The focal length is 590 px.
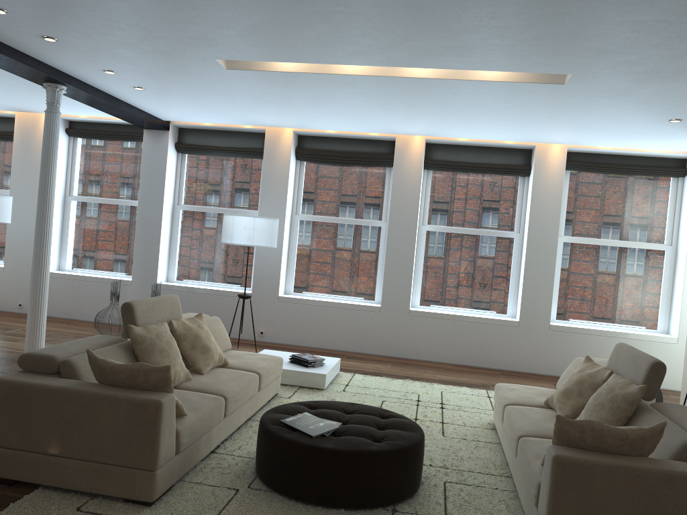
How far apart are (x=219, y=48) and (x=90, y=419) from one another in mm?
3131

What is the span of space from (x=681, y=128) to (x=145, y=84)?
5666 millimetres

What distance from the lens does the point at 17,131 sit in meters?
8.98

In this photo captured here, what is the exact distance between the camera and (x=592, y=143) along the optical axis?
24.2 ft

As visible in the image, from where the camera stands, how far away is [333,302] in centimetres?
825

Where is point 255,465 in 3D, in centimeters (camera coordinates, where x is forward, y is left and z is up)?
(367, 54, -128)

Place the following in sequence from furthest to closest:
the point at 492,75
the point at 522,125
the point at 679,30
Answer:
the point at 522,125
the point at 492,75
the point at 679,30

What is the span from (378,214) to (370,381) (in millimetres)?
2858

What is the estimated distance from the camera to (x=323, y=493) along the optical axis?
3.27 metres

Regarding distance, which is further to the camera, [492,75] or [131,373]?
[492,75]

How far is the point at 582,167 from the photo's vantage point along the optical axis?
313 inches

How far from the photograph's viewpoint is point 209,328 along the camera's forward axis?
17.5 ft

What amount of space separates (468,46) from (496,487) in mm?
3052

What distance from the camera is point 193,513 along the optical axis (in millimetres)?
3082

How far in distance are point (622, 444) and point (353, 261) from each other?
232 inches

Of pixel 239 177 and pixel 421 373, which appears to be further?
pixel 239 177

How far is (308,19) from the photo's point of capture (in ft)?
13.4

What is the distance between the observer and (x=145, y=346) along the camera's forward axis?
398 centimetres

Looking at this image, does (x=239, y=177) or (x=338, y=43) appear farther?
(x=239, y=177)

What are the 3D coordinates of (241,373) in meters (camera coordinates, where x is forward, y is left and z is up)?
(4.72, 0.81, -0.92)

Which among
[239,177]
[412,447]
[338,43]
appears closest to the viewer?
[412,447]

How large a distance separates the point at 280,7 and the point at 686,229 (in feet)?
20.3

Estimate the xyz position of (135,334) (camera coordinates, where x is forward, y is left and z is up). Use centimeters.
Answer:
(397, 139, -51)
